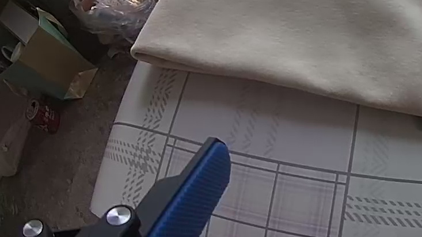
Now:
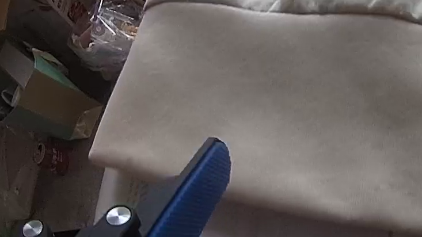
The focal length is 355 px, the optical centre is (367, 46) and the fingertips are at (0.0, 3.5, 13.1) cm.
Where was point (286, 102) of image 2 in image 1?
[289, 15]
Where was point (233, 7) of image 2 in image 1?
out of view
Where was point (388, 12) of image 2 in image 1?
out of view
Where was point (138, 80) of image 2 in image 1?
out of view
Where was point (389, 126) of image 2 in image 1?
[360, 33]
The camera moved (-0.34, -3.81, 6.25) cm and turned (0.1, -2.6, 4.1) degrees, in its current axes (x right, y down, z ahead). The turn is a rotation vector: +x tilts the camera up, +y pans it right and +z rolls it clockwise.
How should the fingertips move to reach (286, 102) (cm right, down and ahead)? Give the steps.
Match in image 1: (289, 15)
Lens distortion: small
With the camera's turn undone = (289, 15) rotated by (-0.1, 2.6, -4.1) degrees = (304, 21)
Disparity in y = 21 - 102 = -81 px
Pixels from centre = 21 - 46 = -25 px
Depth = (focal length * move down - pixels from centre * move ahead) / disparity = (355 * (-3.81) - (-25) * 6.25) / (-81) = (-1352.55 - (-156.25)) / (-81) = -1196.3 / (-81) = 14.8 cm
Right of the camera: about -3.5 cm
Down from the camera: about 2.4 cm
Offset = (right, down, depth) - fingertips = (-3.5, 2.4, 14.8) - (0.0, 3.5, 13.1) = (-3.5, -1.1, 1.7) cm
Would the fingertips close on that exact spot? no
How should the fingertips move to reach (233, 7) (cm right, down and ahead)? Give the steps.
Match in image 1: out of view, so can't triangulate
Depth by eye: about 16.5 cm
Right of the camera: about -6.6 cm
Down from the camera: about -1.9 cm
Offset = (right, down, depth) - fingertips = (-6.6, -1.9, 16.5) - (0.0, 3.5, 13.1) = (-6.6, -5.4, 3.4) cm
Would the fingertips close on that exact spot? no
